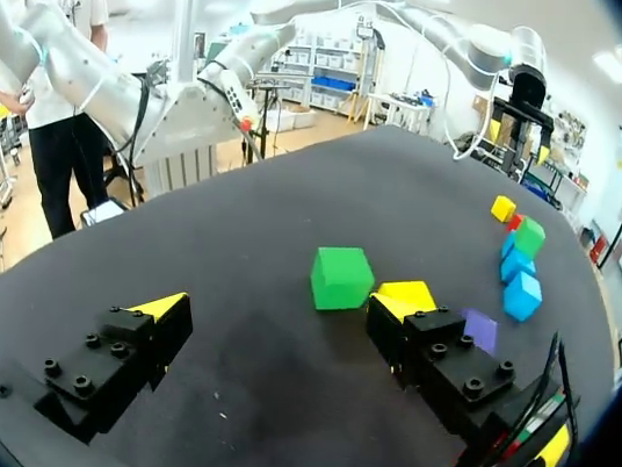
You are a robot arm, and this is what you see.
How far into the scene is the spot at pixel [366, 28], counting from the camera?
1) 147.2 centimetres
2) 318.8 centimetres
2) 318.8 centimetres
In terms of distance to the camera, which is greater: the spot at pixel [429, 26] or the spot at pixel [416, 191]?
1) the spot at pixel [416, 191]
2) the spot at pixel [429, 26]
2) the spot at pixel [429, 26]
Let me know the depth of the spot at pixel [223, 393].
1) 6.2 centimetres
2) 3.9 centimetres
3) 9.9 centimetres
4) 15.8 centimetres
3) 9.9 centimetres
